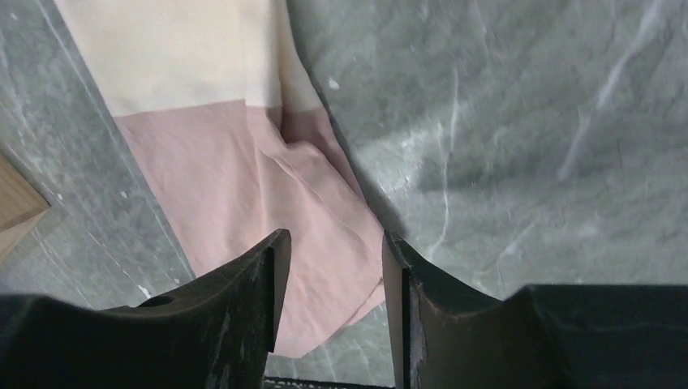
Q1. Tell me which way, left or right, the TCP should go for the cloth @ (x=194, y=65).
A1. Left.

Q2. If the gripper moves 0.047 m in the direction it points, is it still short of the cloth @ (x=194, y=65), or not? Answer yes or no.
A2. Yes.

